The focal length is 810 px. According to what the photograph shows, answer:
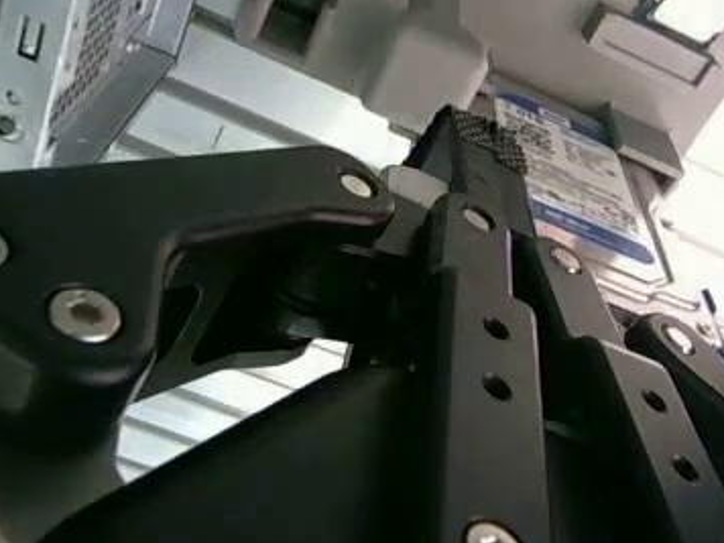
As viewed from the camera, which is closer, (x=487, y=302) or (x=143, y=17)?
(x=487, y=302)

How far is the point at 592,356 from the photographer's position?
0.325ft

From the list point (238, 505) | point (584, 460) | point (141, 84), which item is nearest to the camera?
point (238, 505)

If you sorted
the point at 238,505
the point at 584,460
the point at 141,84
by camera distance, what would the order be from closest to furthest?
1. the point at 238,505
2. the point at 584,460
3. the point at 141,84

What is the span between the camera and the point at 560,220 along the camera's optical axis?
0.893 ft

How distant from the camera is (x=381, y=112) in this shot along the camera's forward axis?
0.745 feet

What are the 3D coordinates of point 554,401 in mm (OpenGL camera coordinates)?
(25, -17, -105)

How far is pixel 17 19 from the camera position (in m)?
0.193

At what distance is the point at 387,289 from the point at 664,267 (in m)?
0.193

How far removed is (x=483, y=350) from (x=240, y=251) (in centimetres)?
3.2

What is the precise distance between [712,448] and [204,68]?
32.6 centimetres

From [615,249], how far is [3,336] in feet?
0.774

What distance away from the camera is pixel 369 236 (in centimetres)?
11.3

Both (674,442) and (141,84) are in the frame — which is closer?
(674,442)

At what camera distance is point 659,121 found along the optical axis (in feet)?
1.203

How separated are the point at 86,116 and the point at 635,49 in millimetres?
227

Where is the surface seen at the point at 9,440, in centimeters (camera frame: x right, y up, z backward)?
(-3.0, -1.4, -7.3)

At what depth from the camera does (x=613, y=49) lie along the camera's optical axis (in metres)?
0.336

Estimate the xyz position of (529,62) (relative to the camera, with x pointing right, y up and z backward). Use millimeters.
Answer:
(76, 95, -355)

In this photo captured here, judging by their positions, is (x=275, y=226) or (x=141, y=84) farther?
(x=141, y=84)

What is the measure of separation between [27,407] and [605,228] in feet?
0.796

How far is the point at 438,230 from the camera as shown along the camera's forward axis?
0.117m

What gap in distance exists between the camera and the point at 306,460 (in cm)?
7.5
